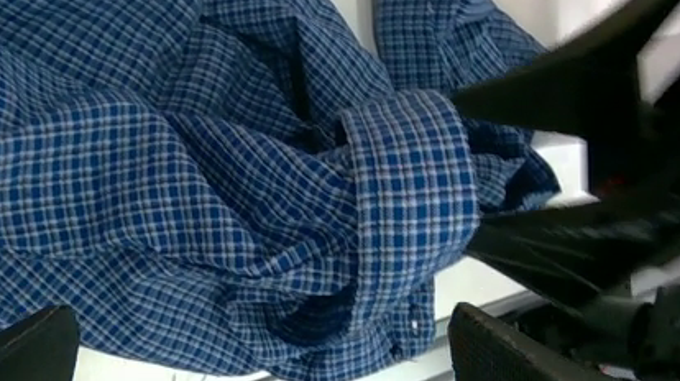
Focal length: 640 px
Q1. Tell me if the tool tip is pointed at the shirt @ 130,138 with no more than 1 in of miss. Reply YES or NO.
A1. NO

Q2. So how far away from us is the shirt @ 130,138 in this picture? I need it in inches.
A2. approximately 9.7 in

